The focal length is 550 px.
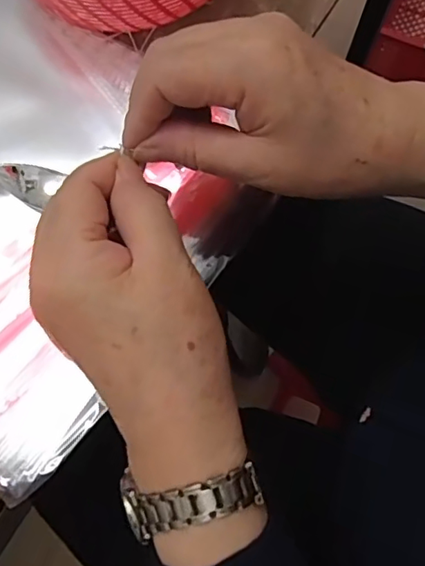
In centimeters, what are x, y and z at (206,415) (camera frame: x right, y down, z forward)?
(-0.3, 4.5, 20.6)

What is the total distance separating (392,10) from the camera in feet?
4.130

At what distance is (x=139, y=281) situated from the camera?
0.668 ft

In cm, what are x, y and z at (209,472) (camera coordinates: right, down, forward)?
(-0.2, 6.5, 21.0)

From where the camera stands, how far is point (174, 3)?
11.64 inches

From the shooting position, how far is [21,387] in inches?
10.82

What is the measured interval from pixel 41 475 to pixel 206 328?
121 millimetres

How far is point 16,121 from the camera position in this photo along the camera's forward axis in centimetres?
31.1

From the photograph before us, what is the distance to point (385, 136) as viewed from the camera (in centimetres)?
21.7

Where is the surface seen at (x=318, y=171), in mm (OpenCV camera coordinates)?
(42, -46, 220)

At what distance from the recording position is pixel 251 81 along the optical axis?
19.7cm

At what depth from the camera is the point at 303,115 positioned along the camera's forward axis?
20.6 cm

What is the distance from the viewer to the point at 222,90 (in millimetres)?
201

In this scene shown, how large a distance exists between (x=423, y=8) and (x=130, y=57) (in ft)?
3.731
